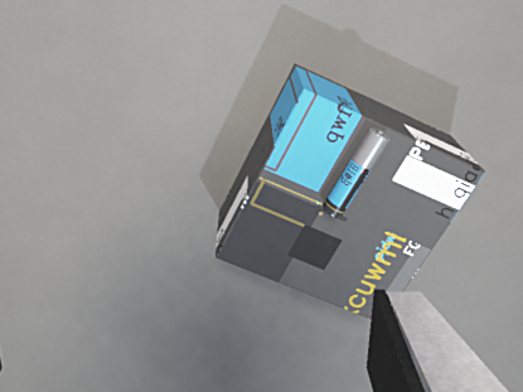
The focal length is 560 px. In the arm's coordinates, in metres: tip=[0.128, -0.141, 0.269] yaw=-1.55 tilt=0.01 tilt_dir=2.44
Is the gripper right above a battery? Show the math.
Battery: pixel (356, 172)
Going straight down, the gripper lands at: (224, 48)
Offset right in the picture ≈ 0.060 m
Offset up in the picture ≈ -0.043 m
Picture right, in the arm's axes = (cos(yaw), sin(yaw)) = (cos(-1.55), sin(-1.55)) = (0.021, -1.000)
Picture up, in the arm's axes = (-sin(yaw), cos(yaw)) = (1.000, 0.021)
Move = offset right × picture right + offset up × picture up = 0.060 × (0.021, -1.000) + (-0.043) × (1.000, 0.021) = (-0.042, -0.061) m
New position = tip + move = (0.128, -0.141) + (-0.042, -0.061) = (0.086, -0.202) m
Distance to move = √((-0.042)² + (-0.061)²) = 0.074 m
Lined up (within 0.02 m)? 0.074 ≥ 0.02, so no
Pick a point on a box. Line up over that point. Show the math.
Box: pixel (376, 221)
Going straight down, the gripper lands at: (224, 48)
Offset right in the picture ≈ 0.074 m
Offset up in the picture ≈ -0.075 m
Picture right, in the arm's axes = (cos(yaw), sin(yaw)) = (cos(-1.55), sin(-1.55)) = (0.021, -1.000)
Picture up, in the arm's axes = (-sin(yaw), cos(yaw)) = (1.000, 0.021)
Move = offset right × picture right + offset up × picture up = 0.074 × (0.021, -1.000) + (-0.075) × (1.000, 0.021) = (-0.073, -0.076) m
New position = tip + move = (0.128, -0.141) + (-0.073, -0.076) = (0.055, -0.217) m
Distance to move = √((-0.073)² + (-0.076)²) = 0.105 m
Lined up before the move (within 0.02 m)? 0.105 ≥ 0.02, so no
